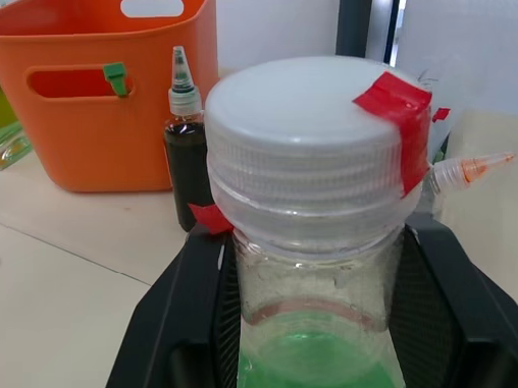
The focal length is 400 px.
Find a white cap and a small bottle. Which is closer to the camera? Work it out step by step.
White cap: pixel (304, 166), depth ≈ 5.7 cm
Small bottle: pixel (456, 173), depth ≈ 24.2 cm
Depths: 5.7 < 24.2
Closer to the camera: white cap
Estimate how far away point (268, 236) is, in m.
0.066
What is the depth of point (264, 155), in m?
0.059
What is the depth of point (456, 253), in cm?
6.9
